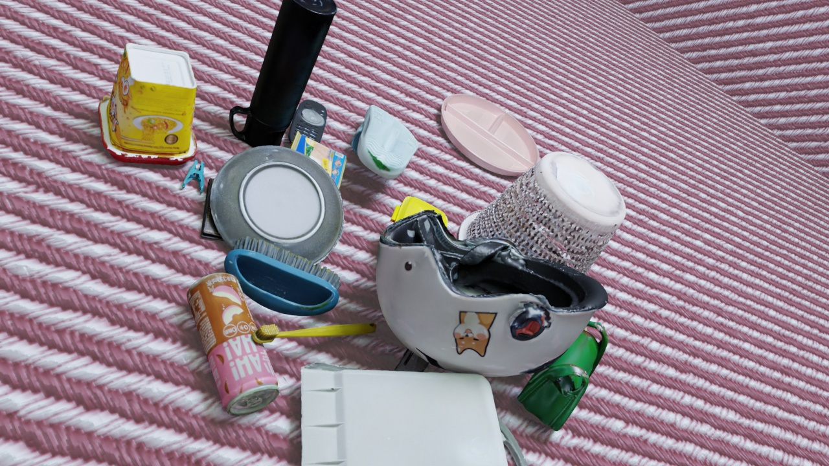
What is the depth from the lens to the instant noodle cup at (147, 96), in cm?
76.5
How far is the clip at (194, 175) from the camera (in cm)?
79.3
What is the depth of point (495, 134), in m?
1.195
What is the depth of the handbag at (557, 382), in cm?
78.3
